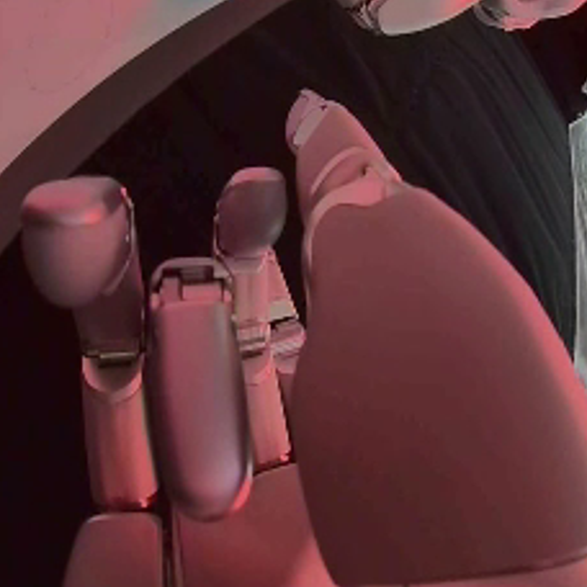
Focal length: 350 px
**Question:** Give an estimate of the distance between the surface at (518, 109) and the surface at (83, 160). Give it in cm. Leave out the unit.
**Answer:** 221

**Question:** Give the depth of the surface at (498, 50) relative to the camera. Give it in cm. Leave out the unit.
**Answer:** 167

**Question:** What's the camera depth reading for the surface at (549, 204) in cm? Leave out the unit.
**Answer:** 172

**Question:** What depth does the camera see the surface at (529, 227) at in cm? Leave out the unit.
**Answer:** 148

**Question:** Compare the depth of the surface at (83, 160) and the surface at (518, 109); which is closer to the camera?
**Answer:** surface at (83, 160)

